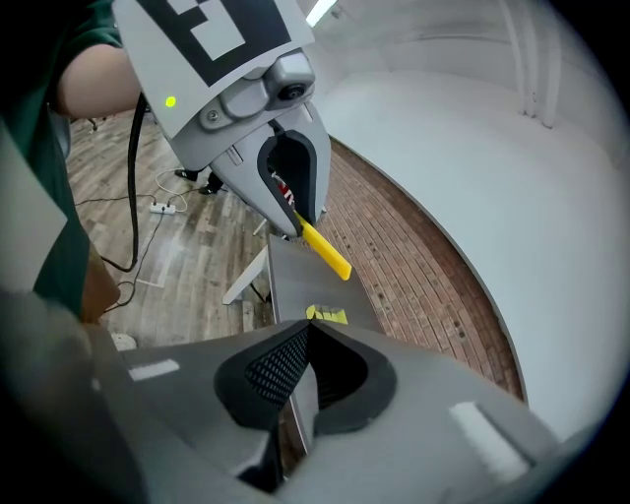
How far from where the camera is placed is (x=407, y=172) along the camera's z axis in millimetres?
953

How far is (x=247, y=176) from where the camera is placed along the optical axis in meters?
0.089

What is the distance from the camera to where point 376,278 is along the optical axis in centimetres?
105.7

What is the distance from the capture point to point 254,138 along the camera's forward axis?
0.080 meters

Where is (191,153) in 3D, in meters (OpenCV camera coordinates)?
(-0.069, -0.054, 0.060)

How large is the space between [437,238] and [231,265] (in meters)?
1.599

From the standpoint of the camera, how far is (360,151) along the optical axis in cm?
135.2

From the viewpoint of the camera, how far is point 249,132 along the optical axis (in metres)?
0.075

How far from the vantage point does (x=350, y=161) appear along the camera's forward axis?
1594 mm

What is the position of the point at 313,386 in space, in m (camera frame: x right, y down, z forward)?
(-0.004, 0.416, 0.358)

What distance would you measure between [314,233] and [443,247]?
3.451 feet

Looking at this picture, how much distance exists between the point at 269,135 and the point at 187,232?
1.398 m

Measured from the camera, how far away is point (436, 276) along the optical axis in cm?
77.6

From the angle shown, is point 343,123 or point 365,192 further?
point 343,123

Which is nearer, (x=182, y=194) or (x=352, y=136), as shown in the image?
(x=182, y=194)

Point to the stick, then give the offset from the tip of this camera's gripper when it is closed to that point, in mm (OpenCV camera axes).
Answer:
(326, 251), offset (17, -51, 23)

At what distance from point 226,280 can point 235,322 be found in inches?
13.57

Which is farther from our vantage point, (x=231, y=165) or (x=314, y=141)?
(x=314, y=141)
